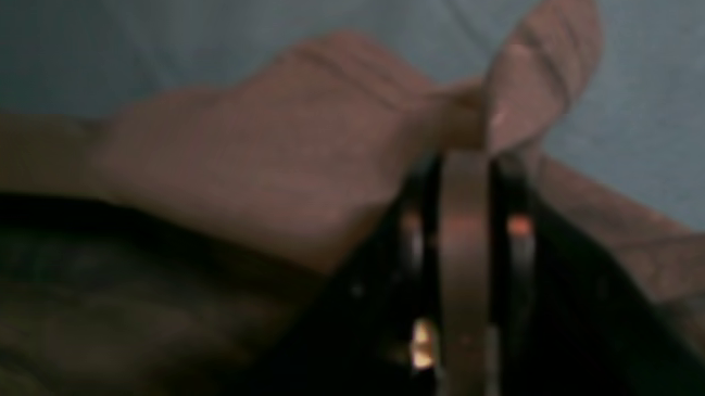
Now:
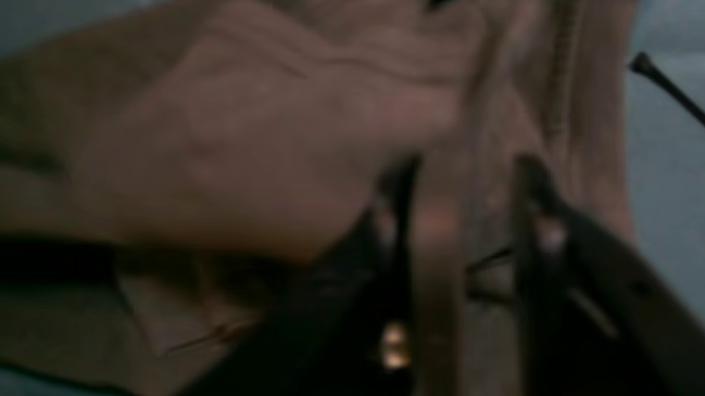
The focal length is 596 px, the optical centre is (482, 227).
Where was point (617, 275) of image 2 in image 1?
on the gripper
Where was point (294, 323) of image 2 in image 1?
on the gripper
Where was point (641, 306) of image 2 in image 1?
on the gripper
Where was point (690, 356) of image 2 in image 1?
on the gripper
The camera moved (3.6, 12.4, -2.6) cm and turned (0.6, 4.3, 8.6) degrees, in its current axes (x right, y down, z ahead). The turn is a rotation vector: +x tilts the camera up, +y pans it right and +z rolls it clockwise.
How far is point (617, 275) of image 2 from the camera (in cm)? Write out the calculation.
In image 1: it moves with the camera, so can't triangulate
Depth by eye ≈ 8.3 cm
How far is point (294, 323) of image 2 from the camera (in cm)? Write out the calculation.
In image 1: it moves with the camera, so can't triangulate
Depth by eye ≈ 7.5 cm
